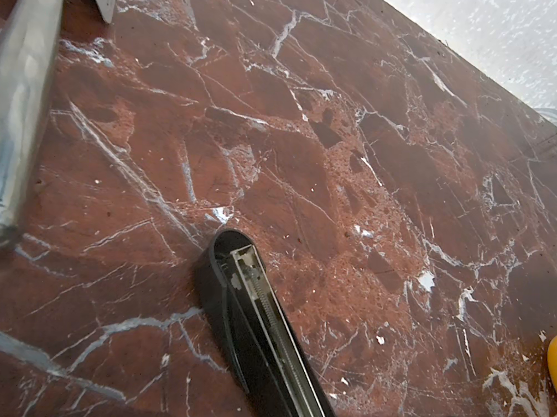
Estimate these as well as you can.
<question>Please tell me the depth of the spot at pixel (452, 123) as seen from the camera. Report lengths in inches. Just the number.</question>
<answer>17.8</answer>
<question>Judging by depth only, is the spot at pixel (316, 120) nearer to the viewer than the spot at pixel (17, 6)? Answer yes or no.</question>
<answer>no</answer>
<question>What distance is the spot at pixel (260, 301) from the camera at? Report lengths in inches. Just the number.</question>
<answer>6.4</answer>
